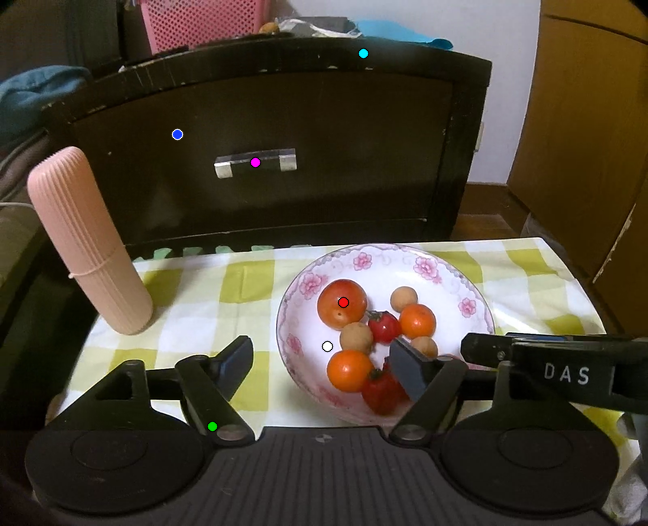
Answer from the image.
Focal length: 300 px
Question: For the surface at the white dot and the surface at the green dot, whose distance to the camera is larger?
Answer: The surface at the white dot.

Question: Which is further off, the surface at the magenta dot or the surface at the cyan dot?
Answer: The surface at the magenta dot.

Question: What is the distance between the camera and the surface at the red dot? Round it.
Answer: Around 0.24m.

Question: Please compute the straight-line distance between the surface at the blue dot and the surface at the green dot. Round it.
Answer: Around 0.32m.

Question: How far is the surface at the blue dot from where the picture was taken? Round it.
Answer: Around 0.29m.

